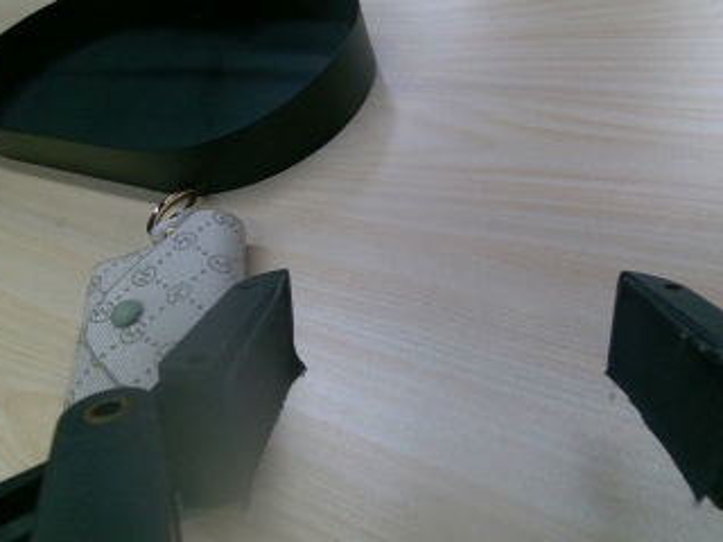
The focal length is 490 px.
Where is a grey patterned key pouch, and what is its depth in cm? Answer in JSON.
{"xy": [157, 287], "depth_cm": 17.0}
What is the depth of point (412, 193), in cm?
20.6
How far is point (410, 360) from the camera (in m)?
0.16
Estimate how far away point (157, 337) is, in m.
0.16
